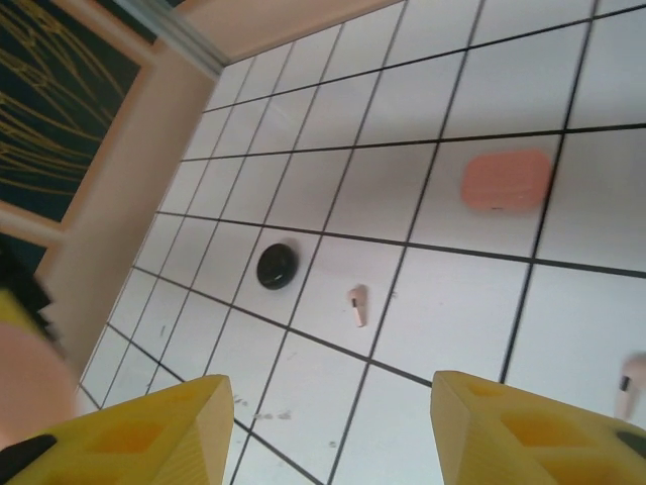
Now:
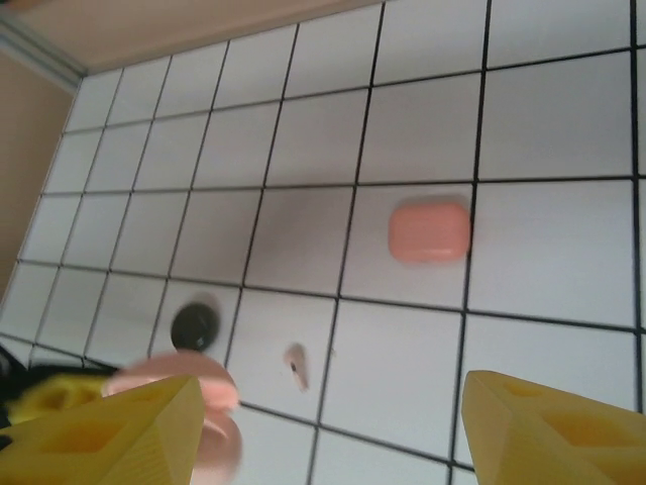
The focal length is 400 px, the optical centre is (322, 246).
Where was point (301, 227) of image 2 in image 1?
[382, 181]
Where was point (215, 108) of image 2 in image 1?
[323, 82]
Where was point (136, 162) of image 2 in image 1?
[253, 131]
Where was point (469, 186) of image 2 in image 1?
[556, 136]
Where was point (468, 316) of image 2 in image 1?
[536, 266]
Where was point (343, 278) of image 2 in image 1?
[414, 227]
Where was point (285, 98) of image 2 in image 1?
[385, 67]
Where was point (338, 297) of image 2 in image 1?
[407, 244]
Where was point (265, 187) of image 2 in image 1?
[356, 146]
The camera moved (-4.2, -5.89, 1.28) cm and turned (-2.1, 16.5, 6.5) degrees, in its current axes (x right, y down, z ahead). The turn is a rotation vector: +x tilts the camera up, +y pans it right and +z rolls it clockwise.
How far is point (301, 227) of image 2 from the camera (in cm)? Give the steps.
Match in image 1: (382, 181)
Lens distortion: small
Without the rotation = (382, 181) rotated by (2.1, -16.5, -6.5) degrees = (258, 166)
Parallax in y = 166 − 227 = -61 px
Pixels from centre = 166 − 246 = -80 px
Depth = (focal length × move down − pixels from centre × move ahead) / parallax = (400 × (-5.89) − (-80) × 1.28) / (-61) = (-2356 − (-102.4)) / (-61) = -2253.6 / (-61) = 36.9 cm
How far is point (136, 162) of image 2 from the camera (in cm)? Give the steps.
Match in image 1: (253, 131)
Lens distortion: small
Without the rotation = (253, 131) rotated by (2.1, -16.5, -6.5) degrees = (107, 118)
Parallax in y = 118 − 162 = -44 px
Pixels from centre = 118 − 246 = -128 px
Depth = (focal length × move down − pixels from centre × move ahead) / parallax = (400 × (-5.89) − (-128) × 1.28) / (-44) = (-2356 − (-163.84)) / (-44) = -2192.16 / (-44) = 49.8 cm
